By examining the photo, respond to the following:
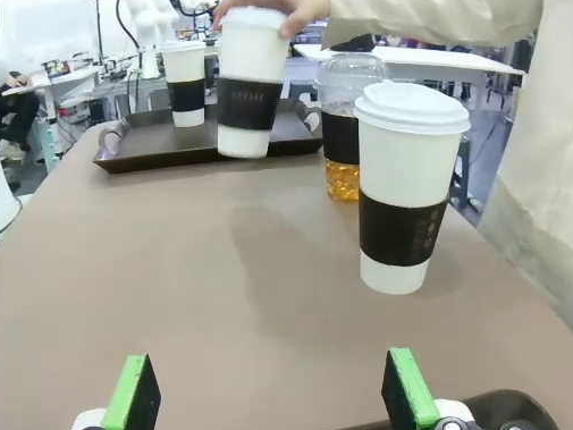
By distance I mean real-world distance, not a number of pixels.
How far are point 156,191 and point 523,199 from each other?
481 mm

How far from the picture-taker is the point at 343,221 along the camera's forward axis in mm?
468

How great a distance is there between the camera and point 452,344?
29.4cm

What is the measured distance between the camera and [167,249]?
42.8 cm

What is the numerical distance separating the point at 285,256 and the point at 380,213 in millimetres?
127

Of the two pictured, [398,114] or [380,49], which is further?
[380,49]

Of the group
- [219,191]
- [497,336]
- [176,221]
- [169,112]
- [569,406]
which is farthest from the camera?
[169,112]

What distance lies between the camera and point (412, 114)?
0.270 meters

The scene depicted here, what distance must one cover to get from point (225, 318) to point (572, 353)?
11.64 inches

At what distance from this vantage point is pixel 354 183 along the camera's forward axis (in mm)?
492

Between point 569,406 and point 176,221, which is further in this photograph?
point 176,221

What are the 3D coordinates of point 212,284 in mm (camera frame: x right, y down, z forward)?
(-69, 63, 372)

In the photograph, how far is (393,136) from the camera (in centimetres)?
27.8

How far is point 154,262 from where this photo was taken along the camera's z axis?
0.407 metres

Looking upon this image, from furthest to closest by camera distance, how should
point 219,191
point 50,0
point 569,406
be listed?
point 50,0
point 219,191
point 569,406

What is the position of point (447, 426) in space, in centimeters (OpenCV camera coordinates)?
(3.6, 4.8, 7.9)

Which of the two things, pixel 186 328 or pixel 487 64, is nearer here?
pixel 186 328

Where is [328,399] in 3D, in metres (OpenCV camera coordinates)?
(0.027, 0.124, 0.256)

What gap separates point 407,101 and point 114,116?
94.62 inches

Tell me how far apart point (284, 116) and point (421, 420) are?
79.6cm

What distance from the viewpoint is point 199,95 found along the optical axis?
77.3 cm

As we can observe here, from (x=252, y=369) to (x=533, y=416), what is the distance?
197 mm

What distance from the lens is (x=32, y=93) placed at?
2.530 metres
